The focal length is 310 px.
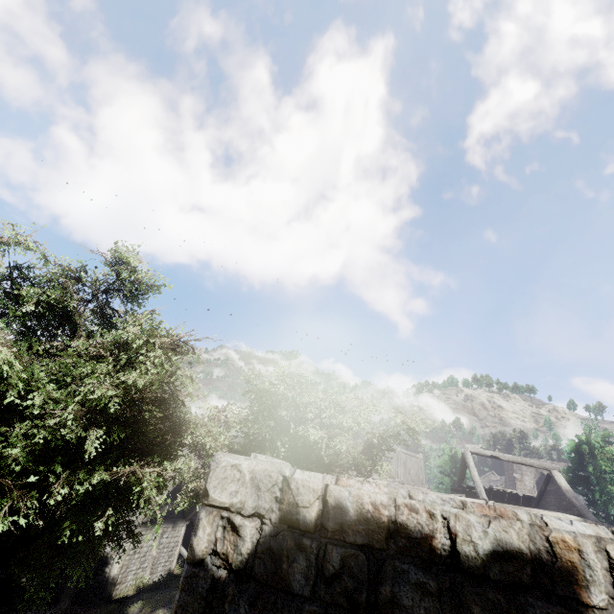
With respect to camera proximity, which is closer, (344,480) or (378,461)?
(344,480)

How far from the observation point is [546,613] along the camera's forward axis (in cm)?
205

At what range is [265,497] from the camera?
2.81 meters

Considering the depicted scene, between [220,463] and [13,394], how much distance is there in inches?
177

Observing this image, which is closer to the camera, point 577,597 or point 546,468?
point 577,597

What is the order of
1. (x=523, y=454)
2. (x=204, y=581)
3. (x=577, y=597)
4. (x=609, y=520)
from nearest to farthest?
1. (x=577, y=597)
2. (x=204, y=581)
3. (x=609, y=520)
4. (x=523, y=454)

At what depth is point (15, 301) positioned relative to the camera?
5.66m

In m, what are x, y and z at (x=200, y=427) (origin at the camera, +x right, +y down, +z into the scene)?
(-2.40, 2.70, 6.88)

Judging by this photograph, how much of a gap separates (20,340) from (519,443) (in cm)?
8777

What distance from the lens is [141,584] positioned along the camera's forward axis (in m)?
17.5

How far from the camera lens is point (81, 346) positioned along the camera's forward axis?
5.73m

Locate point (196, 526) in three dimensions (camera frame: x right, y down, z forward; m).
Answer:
(-1.03, 2.03, 2.84)

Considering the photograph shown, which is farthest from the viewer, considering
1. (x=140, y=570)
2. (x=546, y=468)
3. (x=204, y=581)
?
(x=546, y=468)

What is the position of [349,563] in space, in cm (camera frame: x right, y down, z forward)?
(34, 202, 242)

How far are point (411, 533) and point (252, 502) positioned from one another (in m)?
1.37

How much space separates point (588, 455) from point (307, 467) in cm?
2563

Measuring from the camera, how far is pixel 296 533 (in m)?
2.61

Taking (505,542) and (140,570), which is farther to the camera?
(140,570)

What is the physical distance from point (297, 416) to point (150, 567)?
52.0 ft

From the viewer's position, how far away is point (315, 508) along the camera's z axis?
2.67m

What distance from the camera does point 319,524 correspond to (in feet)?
8.54

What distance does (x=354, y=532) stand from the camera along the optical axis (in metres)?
2.52

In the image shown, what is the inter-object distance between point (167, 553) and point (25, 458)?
20049 millimetres
